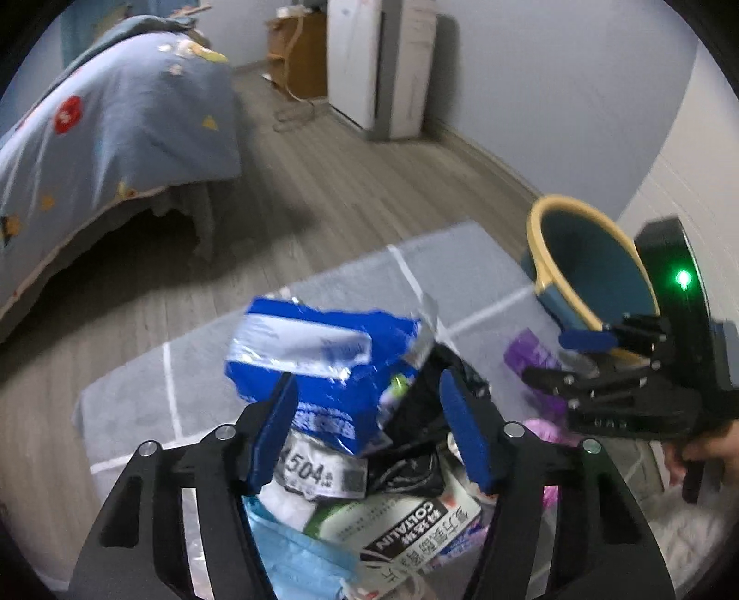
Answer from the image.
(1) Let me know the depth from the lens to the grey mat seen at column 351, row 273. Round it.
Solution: approximately 27 cm
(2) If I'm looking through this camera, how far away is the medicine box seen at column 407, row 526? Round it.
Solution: approximately 14 cm
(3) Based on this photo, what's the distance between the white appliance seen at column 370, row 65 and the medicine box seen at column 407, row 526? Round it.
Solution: approximately 100 cm
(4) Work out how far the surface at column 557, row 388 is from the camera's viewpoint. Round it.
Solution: approximately 15 cm
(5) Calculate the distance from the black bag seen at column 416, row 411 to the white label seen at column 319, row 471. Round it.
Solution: approximately 7 cm
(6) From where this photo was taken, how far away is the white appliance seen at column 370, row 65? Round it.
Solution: approximately 64 cm
